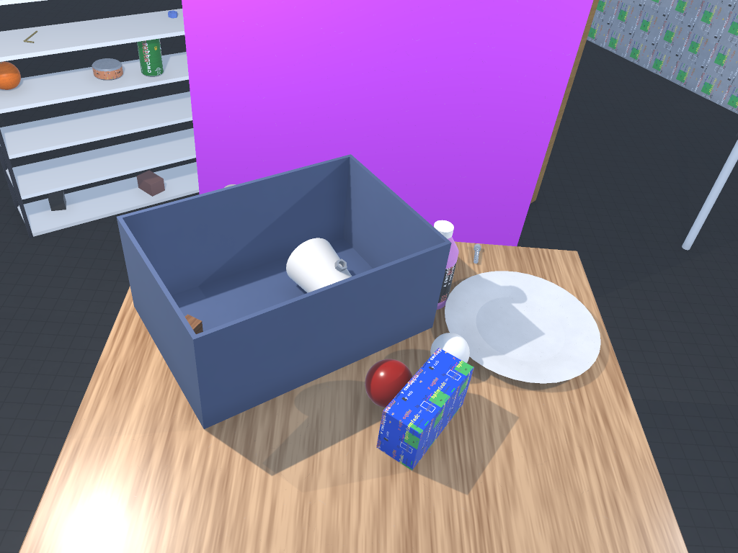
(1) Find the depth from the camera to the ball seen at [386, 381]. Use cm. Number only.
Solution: 86
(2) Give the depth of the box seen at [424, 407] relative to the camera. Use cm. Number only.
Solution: 81
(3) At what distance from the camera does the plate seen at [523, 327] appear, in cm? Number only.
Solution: 104
